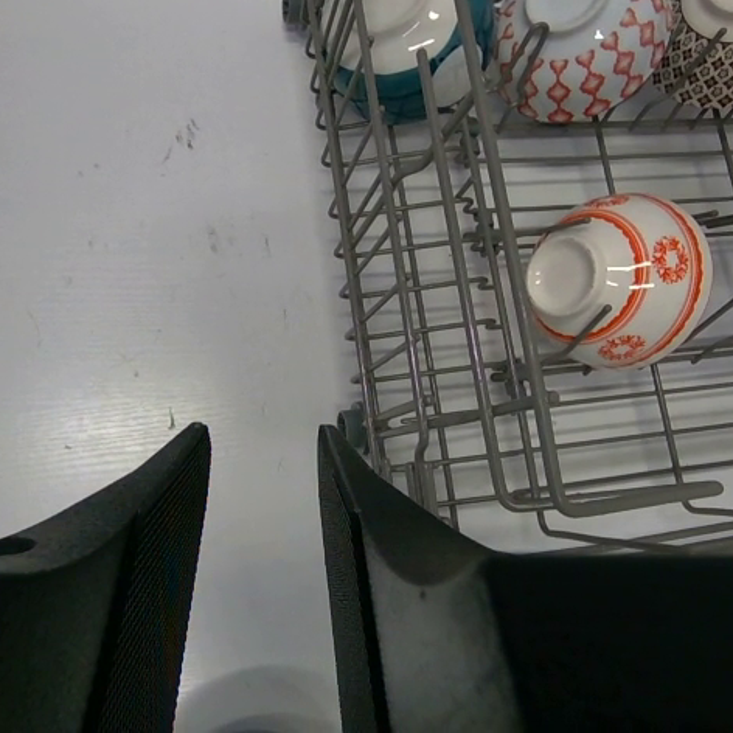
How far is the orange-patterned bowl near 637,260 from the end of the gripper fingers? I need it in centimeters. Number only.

29.3

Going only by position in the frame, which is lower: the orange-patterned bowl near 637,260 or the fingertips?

the fingertips

